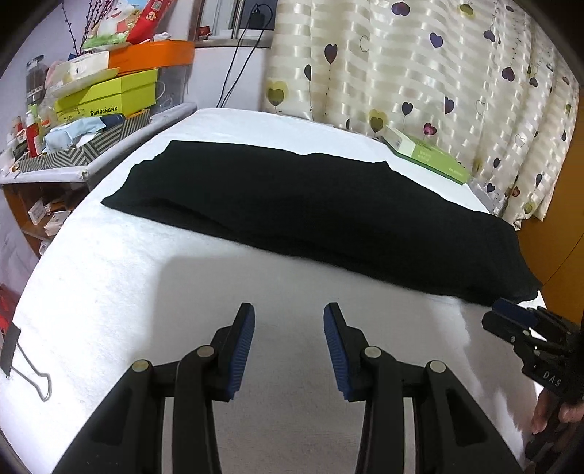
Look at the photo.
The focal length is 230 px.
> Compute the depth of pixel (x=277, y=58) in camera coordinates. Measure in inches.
Roughly 15.2 in.
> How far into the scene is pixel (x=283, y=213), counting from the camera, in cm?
About 19.1 cm.
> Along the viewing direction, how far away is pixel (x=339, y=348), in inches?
3.3 in from the camera.
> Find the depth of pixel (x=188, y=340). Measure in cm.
Approximately 11.2 cm.
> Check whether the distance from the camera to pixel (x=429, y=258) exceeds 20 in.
nope
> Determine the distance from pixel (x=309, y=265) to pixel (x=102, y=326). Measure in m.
About 0.153 m, straight-line.
